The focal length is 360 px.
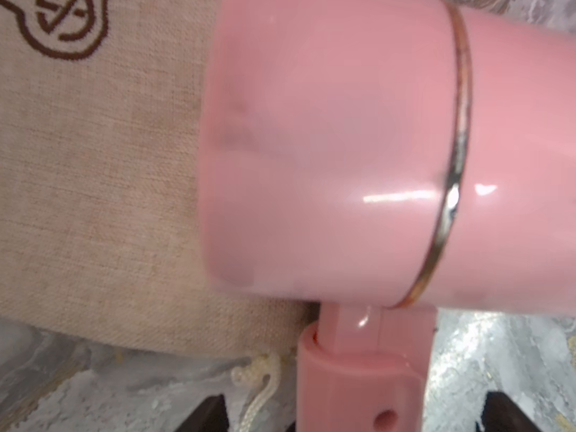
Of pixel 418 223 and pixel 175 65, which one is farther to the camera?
pixel 175 65

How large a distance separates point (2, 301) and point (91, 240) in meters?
0.033

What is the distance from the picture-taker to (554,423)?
0.121m

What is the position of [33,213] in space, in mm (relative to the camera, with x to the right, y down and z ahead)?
(-79, -1, 132)

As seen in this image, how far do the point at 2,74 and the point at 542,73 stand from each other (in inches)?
6.07

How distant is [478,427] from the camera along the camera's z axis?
0.123 m

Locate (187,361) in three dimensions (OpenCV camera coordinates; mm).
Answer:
(-32, 46, 131)

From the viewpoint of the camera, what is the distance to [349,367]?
0.254ft

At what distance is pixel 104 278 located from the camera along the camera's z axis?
0.131 metres

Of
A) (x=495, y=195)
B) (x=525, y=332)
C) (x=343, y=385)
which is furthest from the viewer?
(x=525, y=332)

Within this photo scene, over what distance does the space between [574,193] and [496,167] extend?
0.053ft

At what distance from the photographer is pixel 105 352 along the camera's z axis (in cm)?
13.4

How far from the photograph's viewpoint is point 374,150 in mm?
59

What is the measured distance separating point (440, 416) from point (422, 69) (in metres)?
0.119

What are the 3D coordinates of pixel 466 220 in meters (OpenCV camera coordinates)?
(0.032, 0.001, 0.059)

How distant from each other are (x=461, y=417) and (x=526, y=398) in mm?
26

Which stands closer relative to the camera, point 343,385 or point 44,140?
point 343,385

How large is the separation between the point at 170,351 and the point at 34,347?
4.5 centimetres

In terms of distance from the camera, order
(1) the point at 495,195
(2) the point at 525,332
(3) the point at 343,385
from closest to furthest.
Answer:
(1) the point at 495,195 → (3) the point at 343,385 → (2) the point at 525,332

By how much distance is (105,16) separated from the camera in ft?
0.420

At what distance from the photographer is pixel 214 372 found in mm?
131

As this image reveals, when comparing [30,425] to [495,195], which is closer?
[495,195]

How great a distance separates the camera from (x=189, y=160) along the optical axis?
0.418 ft
